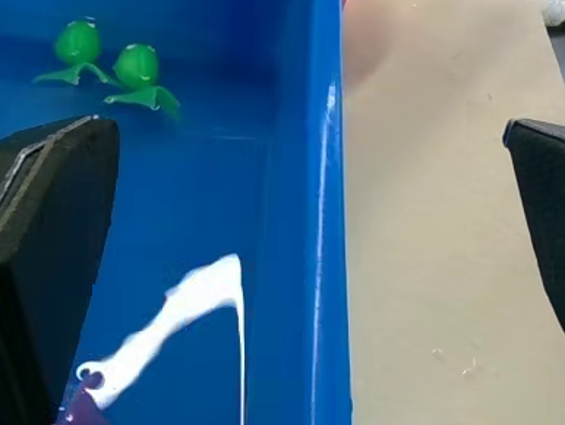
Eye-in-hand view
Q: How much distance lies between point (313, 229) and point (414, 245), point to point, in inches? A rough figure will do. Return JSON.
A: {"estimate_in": 4}
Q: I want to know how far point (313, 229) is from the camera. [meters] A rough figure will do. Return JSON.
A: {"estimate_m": 0.15}
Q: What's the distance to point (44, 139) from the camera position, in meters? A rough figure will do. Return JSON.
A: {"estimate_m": 0.08}
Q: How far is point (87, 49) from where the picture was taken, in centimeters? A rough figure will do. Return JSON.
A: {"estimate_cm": 24}
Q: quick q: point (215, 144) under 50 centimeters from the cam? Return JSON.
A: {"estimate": true}
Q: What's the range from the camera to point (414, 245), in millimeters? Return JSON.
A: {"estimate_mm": 248}
